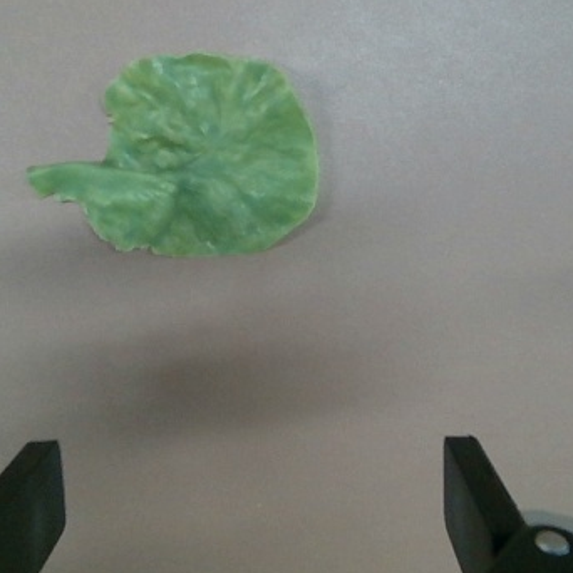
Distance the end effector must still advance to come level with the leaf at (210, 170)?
Roughly 17.5 centimetres.
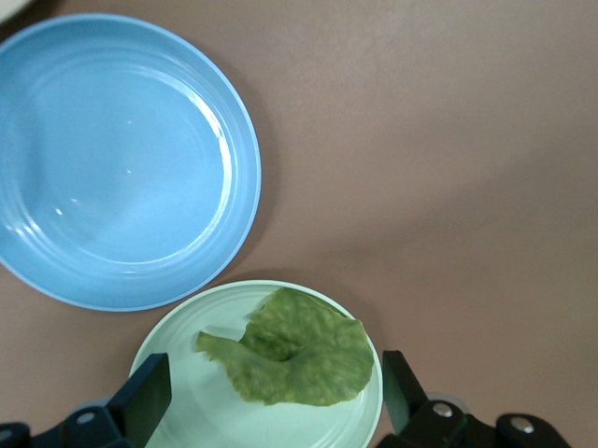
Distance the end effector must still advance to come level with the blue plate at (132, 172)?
Roughly 11.3 centimetres.
